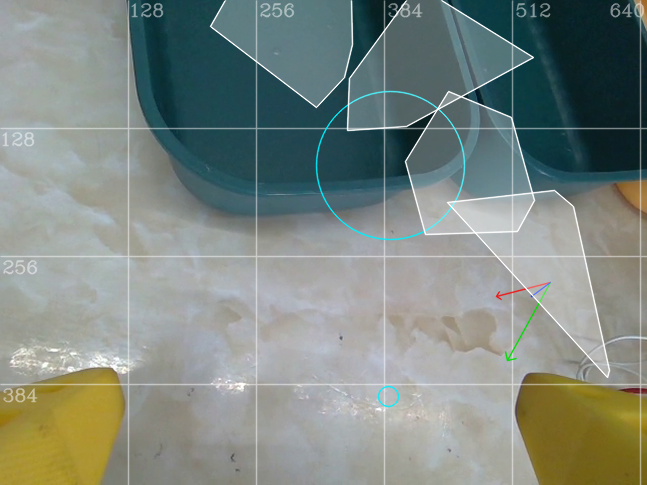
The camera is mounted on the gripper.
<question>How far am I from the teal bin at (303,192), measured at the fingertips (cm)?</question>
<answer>8.8 cm</answer>
